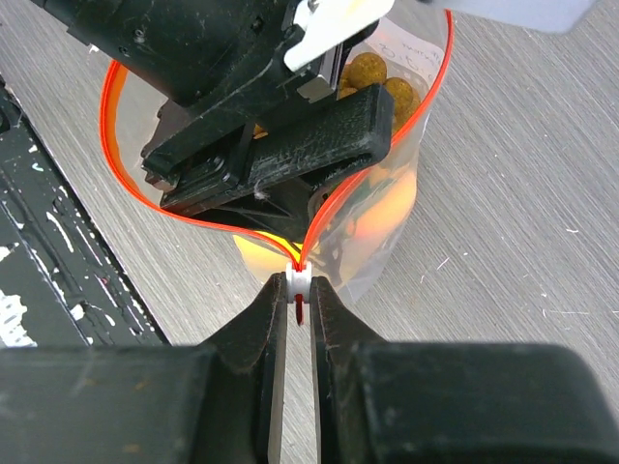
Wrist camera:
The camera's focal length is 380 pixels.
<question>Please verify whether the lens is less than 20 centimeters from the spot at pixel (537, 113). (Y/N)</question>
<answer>N</answer>
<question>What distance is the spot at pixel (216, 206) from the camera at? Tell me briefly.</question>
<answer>From the viewpoint of this photo, the spot at pixel (216, 206) is 14.9 centimeters away.</answer>
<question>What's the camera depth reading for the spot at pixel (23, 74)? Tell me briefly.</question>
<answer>Seen from the camera, the spot at pixel (23, 74) lies at a depth of 40.3 centimeters.</answer>
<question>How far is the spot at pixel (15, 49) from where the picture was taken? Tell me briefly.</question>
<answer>In camera coordinates, the spot at pixel (15, 49) has a depth of 40.6 centimeters.</answer>
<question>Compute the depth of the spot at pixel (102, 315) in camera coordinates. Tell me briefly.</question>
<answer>Measured from the camera, the spot at pixel (102, 315) is 37.3 centimeters away.</answer>
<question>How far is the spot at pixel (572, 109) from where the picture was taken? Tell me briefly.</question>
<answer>From the viewpoint of this photo, the spot at pixel (572, 109) is 39.5 centimeters away.</answer>
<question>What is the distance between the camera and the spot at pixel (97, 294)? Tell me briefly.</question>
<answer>Looking through the camera, the spot at pixel (97, 294) is about 37.6 centimeters away.</answer>
